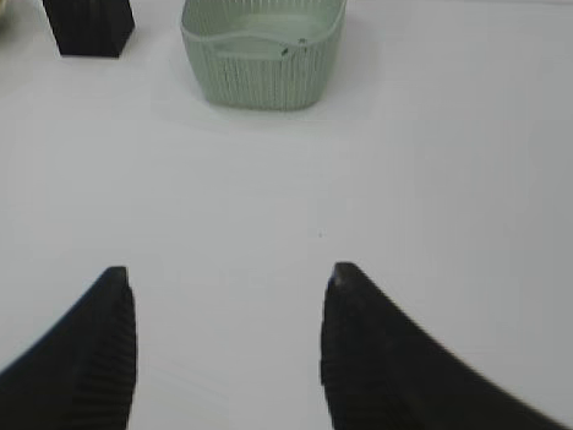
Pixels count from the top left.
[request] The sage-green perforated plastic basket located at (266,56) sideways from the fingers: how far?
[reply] My estimate is 44 millimeters right.
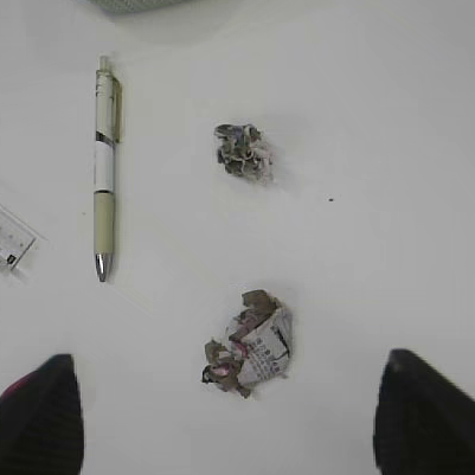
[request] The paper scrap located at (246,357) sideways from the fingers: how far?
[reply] My estimate is 13 millimeters right.
